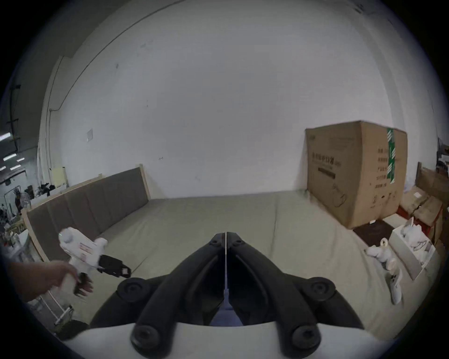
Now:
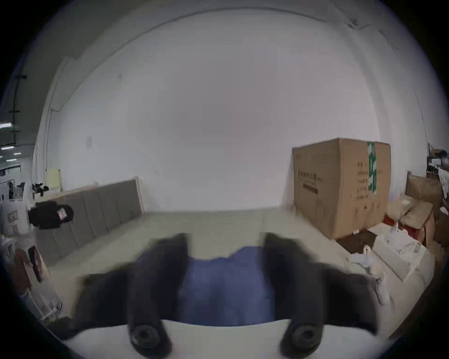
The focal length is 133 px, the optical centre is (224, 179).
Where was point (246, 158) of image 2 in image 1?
[257, 139]
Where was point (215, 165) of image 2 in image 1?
[224, 147]
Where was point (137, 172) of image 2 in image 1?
[142, 160]
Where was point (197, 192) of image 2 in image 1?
[205, 176]
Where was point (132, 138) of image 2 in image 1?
[133, 124]
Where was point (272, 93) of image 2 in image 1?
[282, 70]
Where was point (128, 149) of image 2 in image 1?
[130, 136]
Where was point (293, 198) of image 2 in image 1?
[306, 182]
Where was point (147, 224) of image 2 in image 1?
[154, 213]
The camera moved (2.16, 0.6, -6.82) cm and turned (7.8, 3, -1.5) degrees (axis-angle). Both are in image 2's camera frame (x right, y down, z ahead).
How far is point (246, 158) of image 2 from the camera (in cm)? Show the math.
Match in image 1: (257, 139)
Lens distortion: small
Corrected for the turn = (257, 139) rotated by (-7.8, -3, 1.5) degrees = (250, 159)
Shift in x = 250 - 246 = 4 px, too small to triangulate
Depth by eye ≈ 107.5 cm
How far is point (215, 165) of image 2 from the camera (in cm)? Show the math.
Match in image 1: (224, 147)
Lens distortion: small
Corrected for the turn = (224, 147) rotated by (-7.8, -3, 1.5) degrees = (218, 166)
Shift in x = 218 - 215 = 3 px, too small to triangulate
Depth by eye ≈ 111.2 cm
